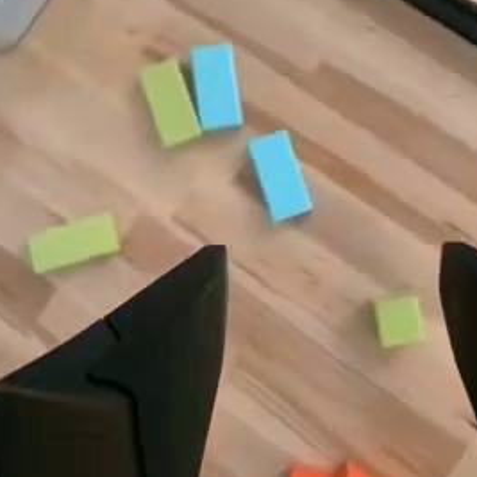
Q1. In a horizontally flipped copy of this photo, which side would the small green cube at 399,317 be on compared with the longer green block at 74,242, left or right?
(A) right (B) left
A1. (B)

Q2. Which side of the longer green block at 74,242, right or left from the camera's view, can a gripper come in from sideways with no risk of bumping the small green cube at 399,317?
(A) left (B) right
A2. (A)

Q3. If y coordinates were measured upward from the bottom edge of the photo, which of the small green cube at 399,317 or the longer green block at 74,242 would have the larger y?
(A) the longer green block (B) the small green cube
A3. (A)

